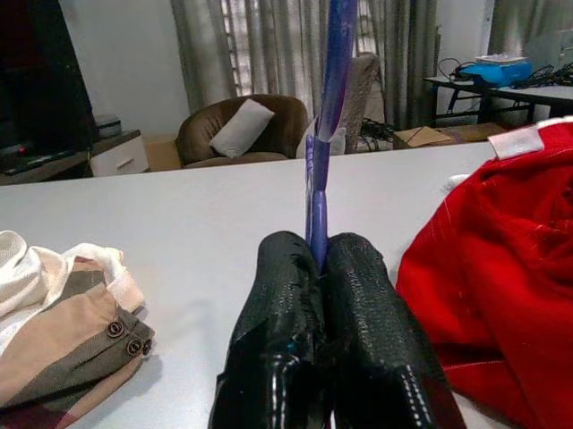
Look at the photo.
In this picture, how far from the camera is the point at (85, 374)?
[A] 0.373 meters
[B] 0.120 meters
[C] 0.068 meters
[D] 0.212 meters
[D]
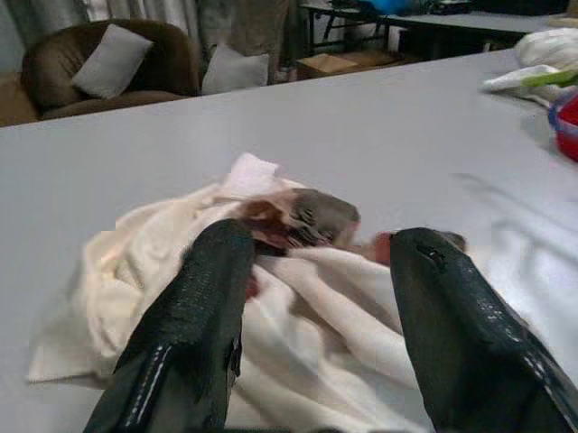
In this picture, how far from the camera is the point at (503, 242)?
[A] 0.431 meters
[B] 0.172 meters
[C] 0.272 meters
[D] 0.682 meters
[C]
